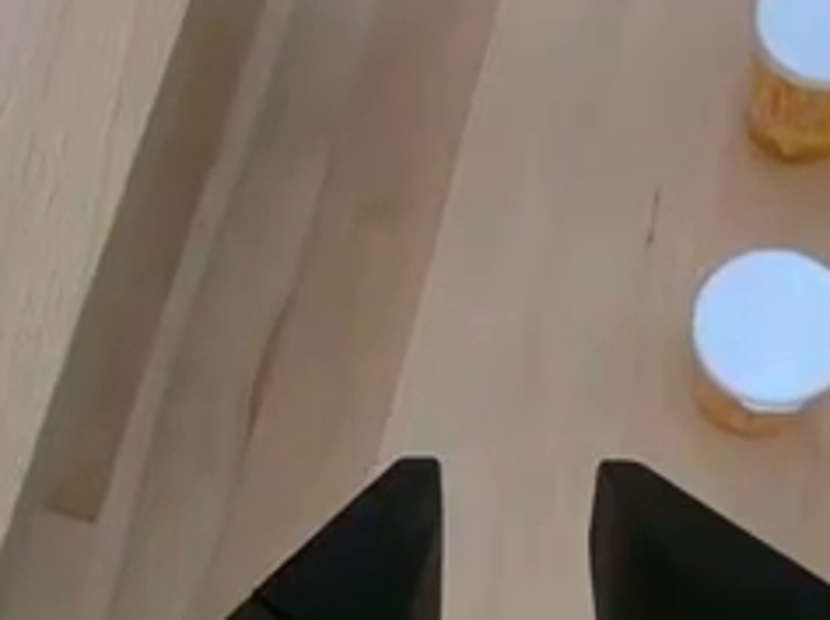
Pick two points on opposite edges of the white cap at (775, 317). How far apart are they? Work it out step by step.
True span ≈ 4.7 cm
Endpoints: (775, 250), (775, 411)
Span in the image = 411 − 250 = 161 px
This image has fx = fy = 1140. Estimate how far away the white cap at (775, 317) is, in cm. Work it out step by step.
Distance = focal length × true span ÷ span in the image = 1140 × 4.7 ÷ 161 = 33.3 cm
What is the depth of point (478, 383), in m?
0.397
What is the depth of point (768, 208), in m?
0.398
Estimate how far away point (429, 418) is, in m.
0.396
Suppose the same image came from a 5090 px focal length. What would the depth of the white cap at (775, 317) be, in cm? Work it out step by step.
Distance = focal length × true span ÷ span in the image = 5090 × 4.7 ÷ 161 = 148.6 cm
